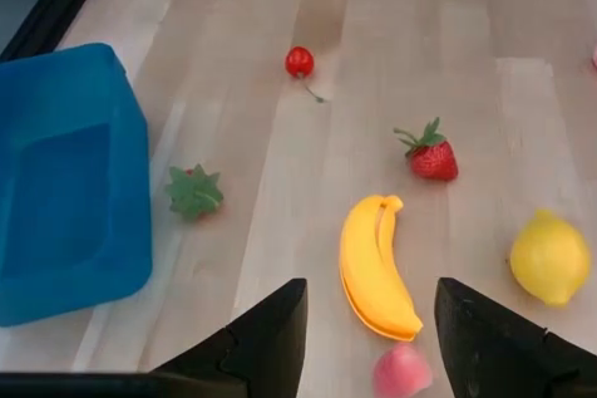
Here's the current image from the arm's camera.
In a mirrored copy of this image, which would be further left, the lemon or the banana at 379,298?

the lemon

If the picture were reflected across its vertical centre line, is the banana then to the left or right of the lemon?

right

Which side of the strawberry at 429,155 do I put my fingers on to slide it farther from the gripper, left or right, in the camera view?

left

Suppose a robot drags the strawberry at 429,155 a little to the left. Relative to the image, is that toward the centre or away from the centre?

toward the centre

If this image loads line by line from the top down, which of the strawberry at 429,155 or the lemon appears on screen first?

the strawberry

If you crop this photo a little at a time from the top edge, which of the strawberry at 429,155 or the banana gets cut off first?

the strawberry

